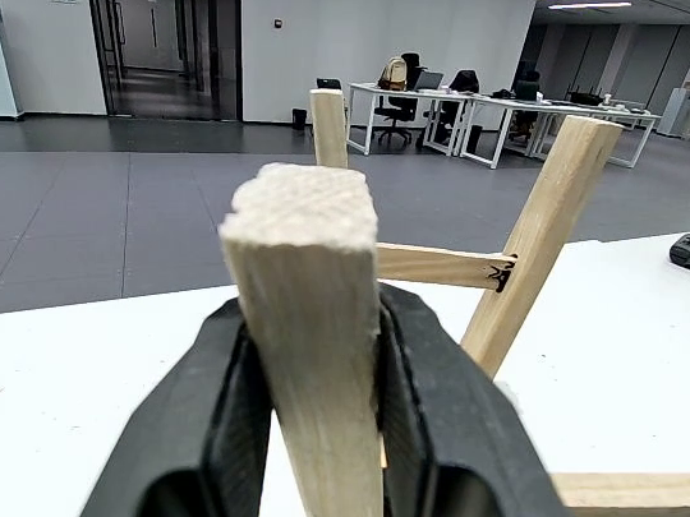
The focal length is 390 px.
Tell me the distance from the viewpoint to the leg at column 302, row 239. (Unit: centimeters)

6.4 cm

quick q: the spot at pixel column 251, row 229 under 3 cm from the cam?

No

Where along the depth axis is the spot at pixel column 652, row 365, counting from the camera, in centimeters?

40.6 cm

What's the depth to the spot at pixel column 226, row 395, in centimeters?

5.9 cm

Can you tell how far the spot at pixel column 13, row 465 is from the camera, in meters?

0.243 m

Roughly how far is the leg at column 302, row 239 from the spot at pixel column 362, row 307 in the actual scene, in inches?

0.6 in

